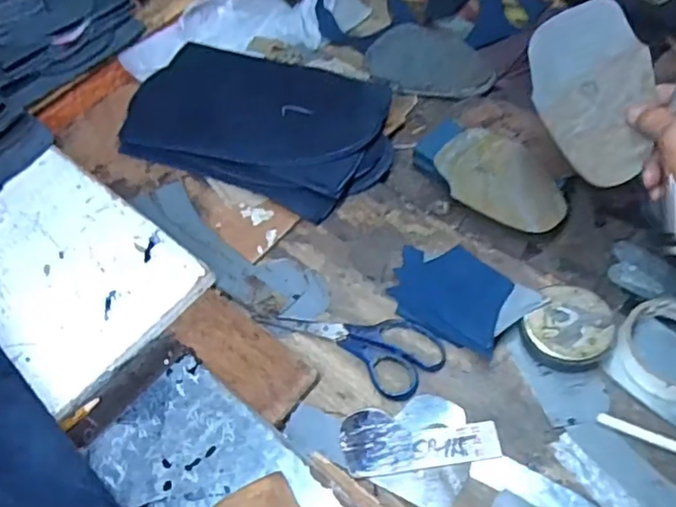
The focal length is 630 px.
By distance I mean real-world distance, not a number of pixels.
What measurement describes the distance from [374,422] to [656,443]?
8.79 inches

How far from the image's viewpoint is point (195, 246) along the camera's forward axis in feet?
2.115

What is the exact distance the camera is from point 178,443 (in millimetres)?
518

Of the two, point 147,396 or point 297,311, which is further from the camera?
point 297,311

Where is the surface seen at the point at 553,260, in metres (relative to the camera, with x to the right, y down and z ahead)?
(0.213, 0.007, 0.626)

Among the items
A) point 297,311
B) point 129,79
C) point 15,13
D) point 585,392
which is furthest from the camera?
point 129,79

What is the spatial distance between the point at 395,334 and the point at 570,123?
0.241 meters

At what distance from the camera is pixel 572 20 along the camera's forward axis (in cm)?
52.8

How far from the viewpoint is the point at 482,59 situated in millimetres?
775

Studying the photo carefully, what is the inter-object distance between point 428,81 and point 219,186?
0.943ft

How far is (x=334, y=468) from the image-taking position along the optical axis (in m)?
0.497

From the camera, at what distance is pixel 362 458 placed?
513 millimetres

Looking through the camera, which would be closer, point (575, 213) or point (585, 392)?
point (585, 392)

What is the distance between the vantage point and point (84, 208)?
2.092 feet

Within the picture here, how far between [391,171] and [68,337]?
378 millimetres

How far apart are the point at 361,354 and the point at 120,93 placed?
484mm

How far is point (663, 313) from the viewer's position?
0.558m

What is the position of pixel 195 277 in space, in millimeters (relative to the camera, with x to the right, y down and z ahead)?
(-133, 22, 589)

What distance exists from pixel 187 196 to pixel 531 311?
0.381m

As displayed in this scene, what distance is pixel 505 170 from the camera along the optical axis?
25.84 inches

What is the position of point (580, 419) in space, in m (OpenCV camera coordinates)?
(0.199, 0.136, 0.518)

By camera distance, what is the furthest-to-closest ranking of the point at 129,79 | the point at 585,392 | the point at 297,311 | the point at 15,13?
the point at 129,79, the point at 15,13, the point at 297,311, the point at 585,392
